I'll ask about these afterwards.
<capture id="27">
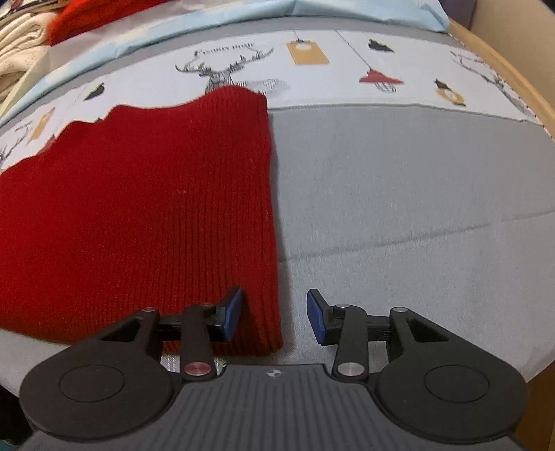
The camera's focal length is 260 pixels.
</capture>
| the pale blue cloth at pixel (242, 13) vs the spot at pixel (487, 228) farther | The pale blue cloth at pixel (242, 13). |
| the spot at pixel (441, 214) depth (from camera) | 0.219 m. |
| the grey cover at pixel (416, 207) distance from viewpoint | 0.224 m. |
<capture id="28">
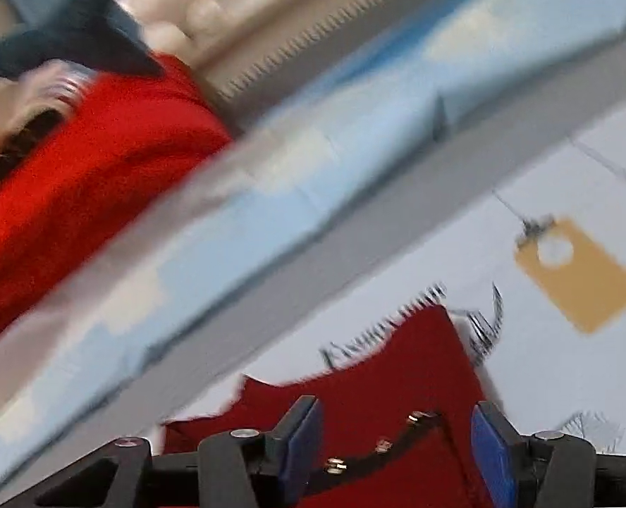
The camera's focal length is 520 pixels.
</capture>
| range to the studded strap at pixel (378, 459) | 0.323 m. |
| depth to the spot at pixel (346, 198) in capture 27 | 0.232 m. |
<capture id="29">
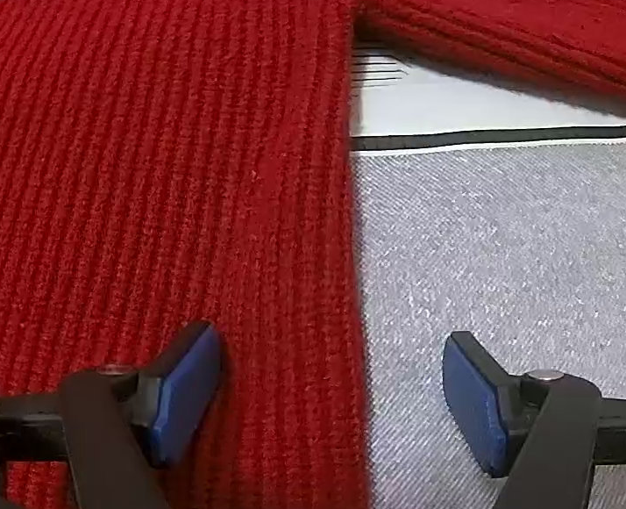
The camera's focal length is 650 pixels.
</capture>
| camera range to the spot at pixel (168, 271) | 0.162 m. |
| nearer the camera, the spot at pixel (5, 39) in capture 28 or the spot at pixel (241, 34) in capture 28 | The spot at pixel (5, 39) in capture 28. |
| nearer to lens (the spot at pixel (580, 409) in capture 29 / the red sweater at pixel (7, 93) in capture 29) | The spot at pixel (580, 409) in capture 29. |
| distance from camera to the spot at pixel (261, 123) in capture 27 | 0.243 m. |
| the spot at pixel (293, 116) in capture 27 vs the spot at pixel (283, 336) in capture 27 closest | The spot at pixel (283, 336) in capture 27. |
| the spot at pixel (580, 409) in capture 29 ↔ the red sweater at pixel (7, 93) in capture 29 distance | 0.178 m. |
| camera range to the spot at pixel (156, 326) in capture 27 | 0.082 m. |
